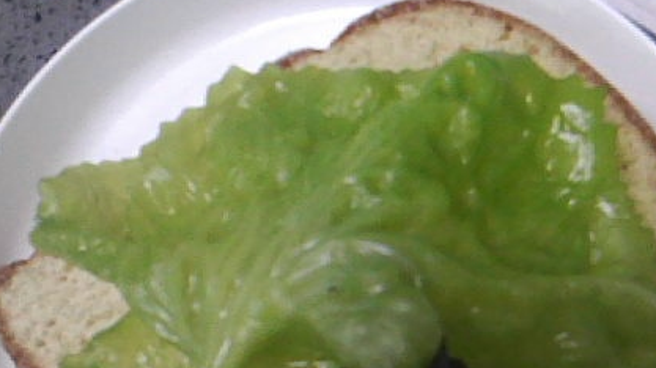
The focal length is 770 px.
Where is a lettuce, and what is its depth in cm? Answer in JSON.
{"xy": [320, 224], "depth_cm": 12.3}
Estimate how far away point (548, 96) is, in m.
0.15
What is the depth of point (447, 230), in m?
0.13
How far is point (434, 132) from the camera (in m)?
0.14
